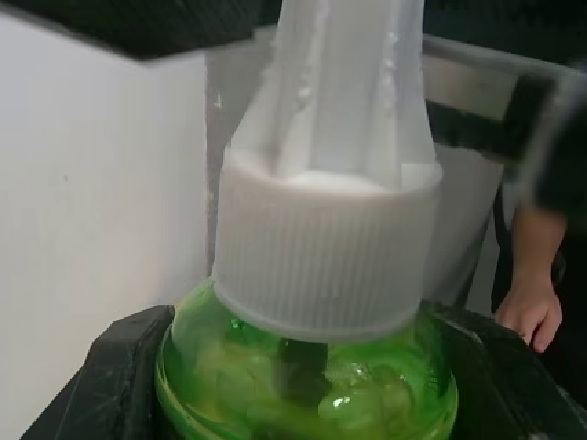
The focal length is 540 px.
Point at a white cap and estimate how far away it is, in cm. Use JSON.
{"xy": [334, 174], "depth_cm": 5.7}
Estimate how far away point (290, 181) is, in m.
0.06
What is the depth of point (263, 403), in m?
0.07
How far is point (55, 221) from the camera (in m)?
0.35
